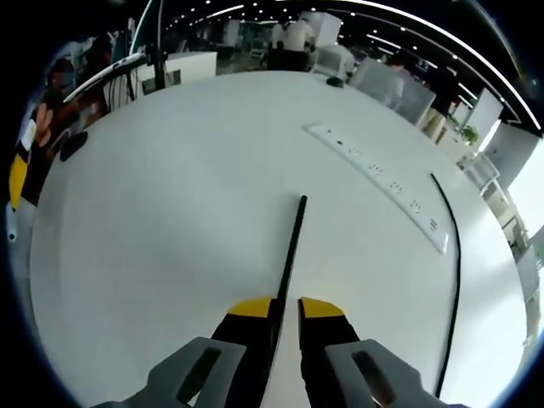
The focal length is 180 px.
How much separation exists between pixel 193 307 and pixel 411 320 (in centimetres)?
20.0

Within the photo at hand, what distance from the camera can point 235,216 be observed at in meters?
0.159

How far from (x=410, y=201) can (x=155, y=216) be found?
32.9cm

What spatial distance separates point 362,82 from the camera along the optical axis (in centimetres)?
68.3

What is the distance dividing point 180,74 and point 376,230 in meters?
1.965

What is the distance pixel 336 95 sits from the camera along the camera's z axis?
1.552 ft

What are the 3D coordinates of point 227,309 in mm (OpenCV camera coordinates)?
(-39, 71, 112)

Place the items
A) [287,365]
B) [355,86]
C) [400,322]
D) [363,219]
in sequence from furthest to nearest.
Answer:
[355,86] > [363,219] > [400,322] > [287,365]

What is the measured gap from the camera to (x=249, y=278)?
0.130 meters

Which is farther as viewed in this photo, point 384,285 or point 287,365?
point 384,285

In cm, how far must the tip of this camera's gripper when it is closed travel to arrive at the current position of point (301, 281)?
1.6

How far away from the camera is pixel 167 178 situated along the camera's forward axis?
172 mm

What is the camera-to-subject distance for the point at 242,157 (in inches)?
8.20

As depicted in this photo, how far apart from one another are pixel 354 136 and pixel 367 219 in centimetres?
19.6

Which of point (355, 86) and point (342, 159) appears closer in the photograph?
point (342, 159)

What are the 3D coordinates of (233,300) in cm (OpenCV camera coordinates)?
(-3.5, 6.5, 11.7)

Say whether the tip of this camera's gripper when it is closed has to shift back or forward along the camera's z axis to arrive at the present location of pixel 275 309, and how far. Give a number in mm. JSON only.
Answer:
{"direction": "back", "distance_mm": 39}

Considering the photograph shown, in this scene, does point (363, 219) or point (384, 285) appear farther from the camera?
point (363, 219)

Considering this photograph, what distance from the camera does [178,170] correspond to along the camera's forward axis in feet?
0.595

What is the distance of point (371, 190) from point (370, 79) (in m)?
0.857

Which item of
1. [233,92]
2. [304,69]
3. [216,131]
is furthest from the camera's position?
[304,69]

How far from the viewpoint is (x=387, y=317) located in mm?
122

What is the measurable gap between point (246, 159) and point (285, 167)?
0.047 metres

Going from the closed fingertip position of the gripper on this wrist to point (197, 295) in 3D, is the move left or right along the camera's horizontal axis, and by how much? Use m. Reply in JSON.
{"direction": "left", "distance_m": 0.066}

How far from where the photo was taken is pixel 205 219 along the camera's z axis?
0.499 feet

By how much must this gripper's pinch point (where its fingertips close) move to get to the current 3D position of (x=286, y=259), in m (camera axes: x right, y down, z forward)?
(0.000, -0.022, 0.018)

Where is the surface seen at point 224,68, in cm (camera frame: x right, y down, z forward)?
(-122.2, -312.8, 286.1)
